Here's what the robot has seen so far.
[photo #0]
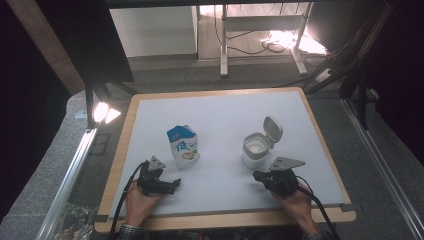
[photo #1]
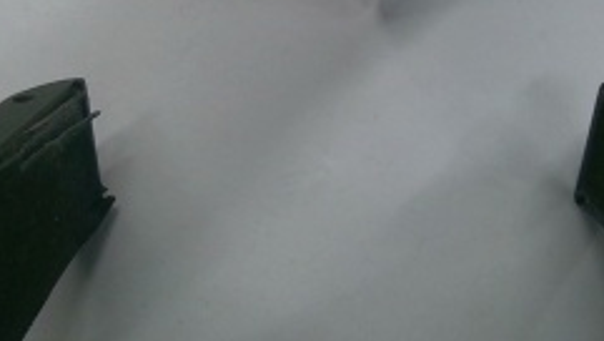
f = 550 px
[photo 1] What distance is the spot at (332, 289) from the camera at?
Roughly 3.9in from the viewpoint.
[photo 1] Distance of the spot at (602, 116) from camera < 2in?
No
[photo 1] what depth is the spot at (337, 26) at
4.6in, roughly.
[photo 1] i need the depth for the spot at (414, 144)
Depth: 4.2in.
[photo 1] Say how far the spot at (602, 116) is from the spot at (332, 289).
Roughly 2.1in in a straight line.
